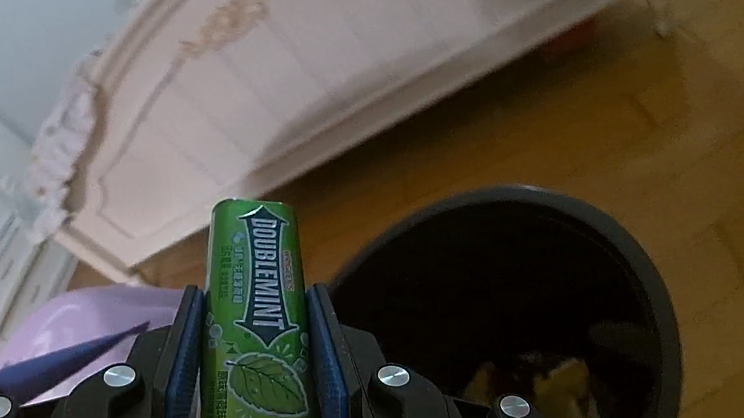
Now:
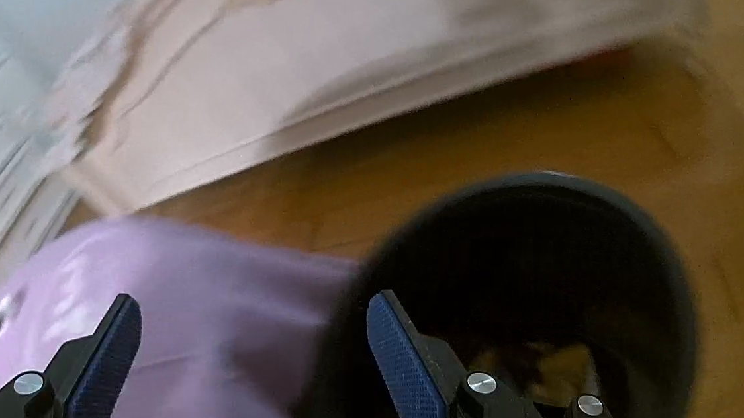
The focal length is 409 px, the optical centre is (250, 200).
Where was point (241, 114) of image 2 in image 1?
[217, 159]
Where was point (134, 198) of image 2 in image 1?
[126, 256]
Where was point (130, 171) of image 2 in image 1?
[120, 228]
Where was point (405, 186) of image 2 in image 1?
[390, 206]
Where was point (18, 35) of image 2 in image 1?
[0, 103]
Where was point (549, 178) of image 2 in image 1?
[502, 188]
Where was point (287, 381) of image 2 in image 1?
out of view
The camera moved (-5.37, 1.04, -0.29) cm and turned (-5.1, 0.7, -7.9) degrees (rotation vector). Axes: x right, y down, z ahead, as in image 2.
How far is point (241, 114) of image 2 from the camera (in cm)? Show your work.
In image 1: (217, 159)
Lens distortion: small
Corrected for the turn = (217, 159) rotated by (5.1, -0.7, 7.9) degrees = (220, 117)
Parallax in x = 220 - 241 = -21 px
Pixels from centre = 220 - 250 = -30 px
Depth = (focal length * move right - pixels from centre * move ahead) / parallax = (409 * (-5.37) - (-30) * (-0.29)) / (-21) = (-2196.33 - 8.7) / (-21) = -2205.03 / (-21) = 105.0 cm
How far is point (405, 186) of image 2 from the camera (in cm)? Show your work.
In image 1: (390, 206)
Lens distortion: too large to triangulate
Depth by eye: about 96.5 cm
